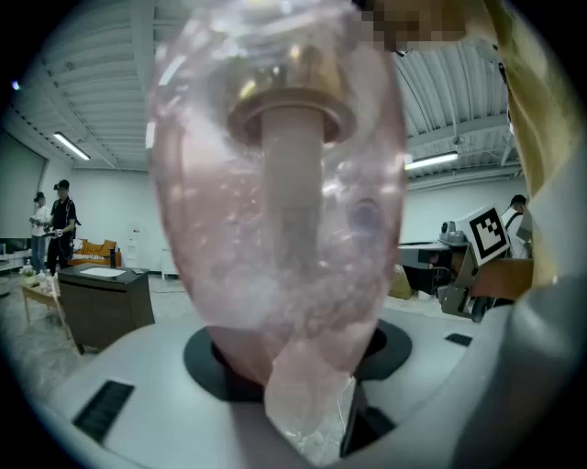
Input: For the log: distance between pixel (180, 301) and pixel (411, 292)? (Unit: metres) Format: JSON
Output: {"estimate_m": 4.42}
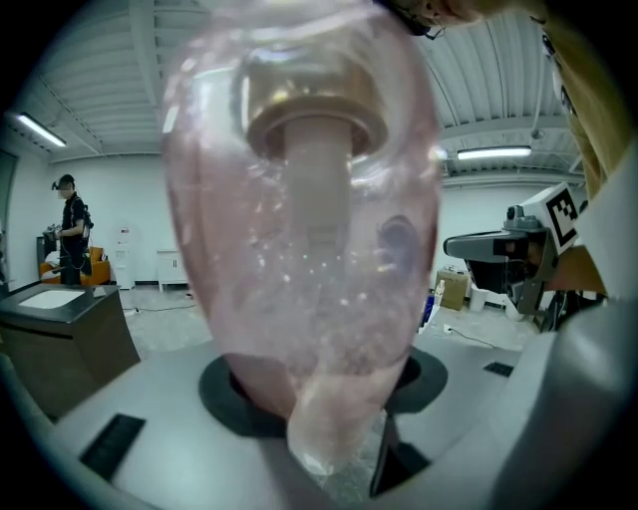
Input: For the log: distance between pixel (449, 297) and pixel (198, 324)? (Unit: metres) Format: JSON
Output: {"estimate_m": 3.84}
